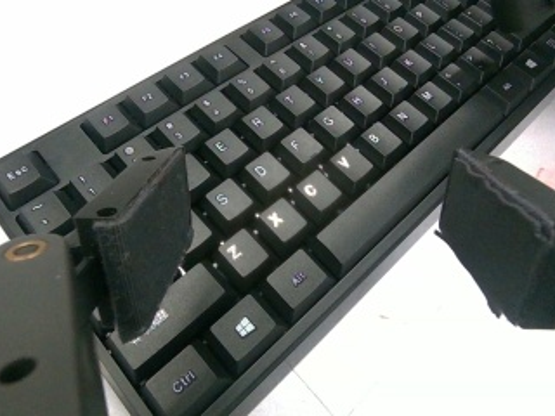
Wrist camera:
1. Order pixel (x=347, y=47) and pixel (x=25, y=345) by distance to the camera: which is closest?
Pixel (x=25, y=345)
2. What's the range from the camera to pixel (x=193, y=299)?
~5in
3. From the camera's point of view, is pixel (x=176, y=198) more than 8in away? True or false?
False
